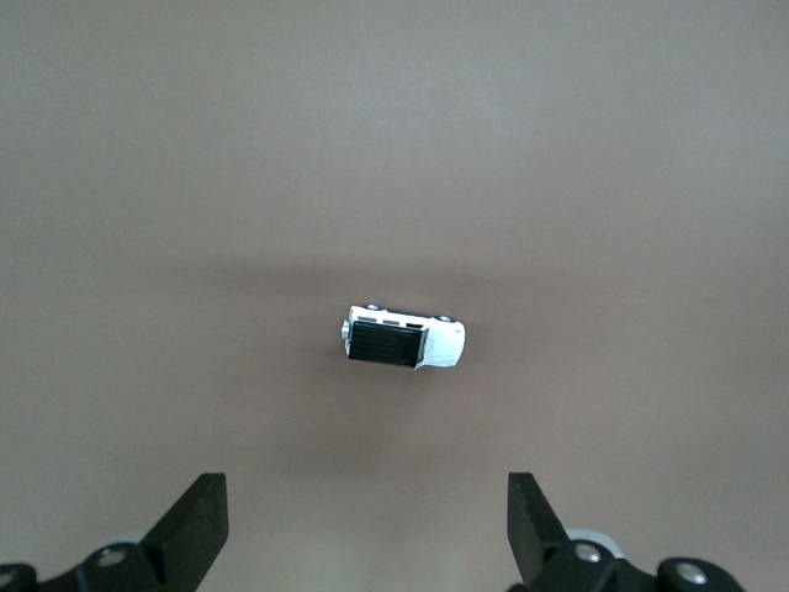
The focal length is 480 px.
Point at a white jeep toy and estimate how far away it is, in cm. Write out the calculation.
Location: (385, 336)
Opposite edges: (341, 328), (462, 346)
Size in the image = √((462 − 341)² + (346 − 328)²) = 122 px
True size ≈ 12.7 cm
Distance from the camera = focal length × true size ÷ size in the image = 480 × 12.7 ÷ 122 = 50.0 cm
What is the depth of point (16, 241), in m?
0.49
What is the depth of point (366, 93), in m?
0.47
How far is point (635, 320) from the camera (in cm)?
53.3
